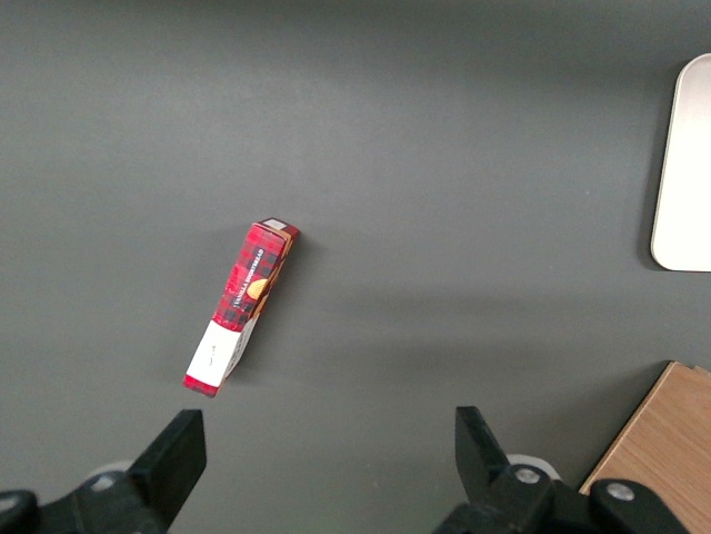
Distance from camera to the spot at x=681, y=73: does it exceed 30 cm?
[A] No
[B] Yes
B
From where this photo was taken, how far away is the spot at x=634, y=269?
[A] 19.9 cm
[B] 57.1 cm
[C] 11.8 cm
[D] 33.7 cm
B
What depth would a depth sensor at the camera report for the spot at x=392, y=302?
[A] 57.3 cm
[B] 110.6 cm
A
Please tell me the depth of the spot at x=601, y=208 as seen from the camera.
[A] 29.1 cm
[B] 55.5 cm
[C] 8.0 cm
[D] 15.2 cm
B
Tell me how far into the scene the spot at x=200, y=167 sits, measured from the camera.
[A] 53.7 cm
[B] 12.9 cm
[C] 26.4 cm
A
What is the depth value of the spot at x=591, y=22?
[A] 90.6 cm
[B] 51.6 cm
B
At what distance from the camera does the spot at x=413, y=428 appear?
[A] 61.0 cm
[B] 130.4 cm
A
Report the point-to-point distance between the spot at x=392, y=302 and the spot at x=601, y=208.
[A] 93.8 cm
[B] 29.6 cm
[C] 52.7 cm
B
